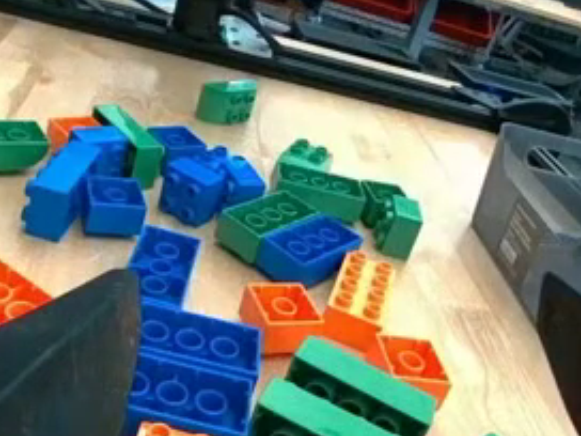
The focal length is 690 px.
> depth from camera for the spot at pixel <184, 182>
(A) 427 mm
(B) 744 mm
(A) 427 mm
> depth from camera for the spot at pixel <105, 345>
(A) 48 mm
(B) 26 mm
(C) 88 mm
(C) 88 mm
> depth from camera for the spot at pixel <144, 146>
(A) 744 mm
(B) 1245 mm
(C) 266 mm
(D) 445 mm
(D) 445 mm
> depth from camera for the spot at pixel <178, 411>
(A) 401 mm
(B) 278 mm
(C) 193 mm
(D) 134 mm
(B) 278 mm
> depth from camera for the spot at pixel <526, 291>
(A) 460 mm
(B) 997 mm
(A) 460 mm
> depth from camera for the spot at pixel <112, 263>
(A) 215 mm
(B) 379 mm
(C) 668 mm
(B) 379 mm
